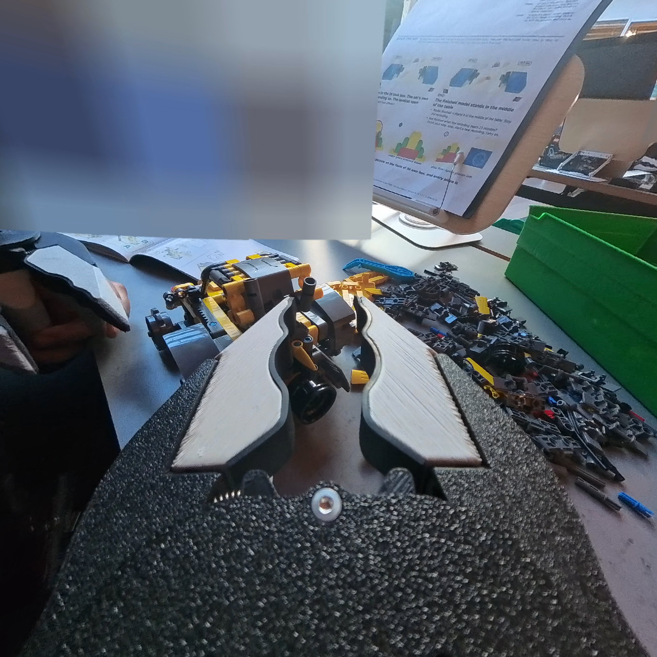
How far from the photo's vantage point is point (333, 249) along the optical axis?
445 mm

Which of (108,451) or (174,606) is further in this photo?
(108,451)

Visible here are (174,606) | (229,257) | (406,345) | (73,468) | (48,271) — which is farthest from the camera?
(229,257)

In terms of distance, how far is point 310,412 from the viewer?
0.602 ft

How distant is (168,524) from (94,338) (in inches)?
10.37

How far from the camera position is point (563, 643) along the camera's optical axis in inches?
1.47

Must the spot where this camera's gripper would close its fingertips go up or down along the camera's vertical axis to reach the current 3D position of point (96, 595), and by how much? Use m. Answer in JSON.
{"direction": "down", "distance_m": 0.055}

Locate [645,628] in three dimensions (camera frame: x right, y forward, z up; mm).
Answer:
(156, 136, -148)

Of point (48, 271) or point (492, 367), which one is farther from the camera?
point (492, 367)

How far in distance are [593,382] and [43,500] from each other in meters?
0.468

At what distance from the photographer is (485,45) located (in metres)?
0.396

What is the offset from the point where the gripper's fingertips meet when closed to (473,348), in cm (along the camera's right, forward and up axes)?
(14.4, 12.0, -3.4)

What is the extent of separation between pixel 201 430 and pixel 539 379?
0.991 ft

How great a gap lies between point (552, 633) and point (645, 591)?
202 mm

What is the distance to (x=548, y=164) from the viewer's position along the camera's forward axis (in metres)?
1.475

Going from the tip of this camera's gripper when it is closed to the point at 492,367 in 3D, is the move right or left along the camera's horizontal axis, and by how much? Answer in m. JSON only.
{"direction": "right", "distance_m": 0.153}

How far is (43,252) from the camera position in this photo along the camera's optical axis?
0.202 m

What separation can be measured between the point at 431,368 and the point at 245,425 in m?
0.059

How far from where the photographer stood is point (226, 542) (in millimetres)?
46

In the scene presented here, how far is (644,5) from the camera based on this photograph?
137.96 inches

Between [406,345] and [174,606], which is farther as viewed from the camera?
[406,345]

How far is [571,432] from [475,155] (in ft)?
1.241

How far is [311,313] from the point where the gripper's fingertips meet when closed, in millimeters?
52

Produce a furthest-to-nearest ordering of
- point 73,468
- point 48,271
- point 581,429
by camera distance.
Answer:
point 73,468, point 581,429, point 48,271

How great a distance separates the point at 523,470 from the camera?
62 mm

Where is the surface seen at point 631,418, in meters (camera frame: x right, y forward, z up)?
(0.254, 0.231, -0.075)

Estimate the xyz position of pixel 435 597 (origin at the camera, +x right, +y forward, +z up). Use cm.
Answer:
(1.6, 4.1, -4.0)
